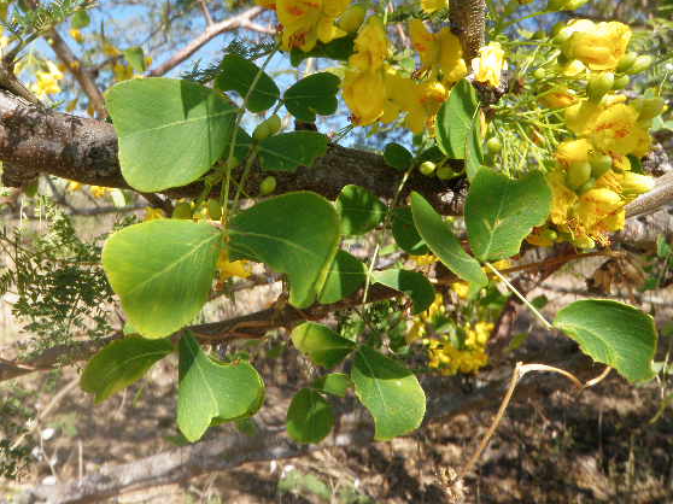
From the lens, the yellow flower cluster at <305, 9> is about 18.1cm away.
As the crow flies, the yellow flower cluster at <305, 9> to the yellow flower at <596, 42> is 8.7cm.
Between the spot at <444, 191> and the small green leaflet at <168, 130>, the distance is 11.7cm.
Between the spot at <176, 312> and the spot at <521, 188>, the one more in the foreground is the spot at <176, 312>.
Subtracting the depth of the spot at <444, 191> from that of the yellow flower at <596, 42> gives -5.1cm.
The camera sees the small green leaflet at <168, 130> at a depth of 16.5cm.
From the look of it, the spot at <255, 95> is 19.9cm from the camera.
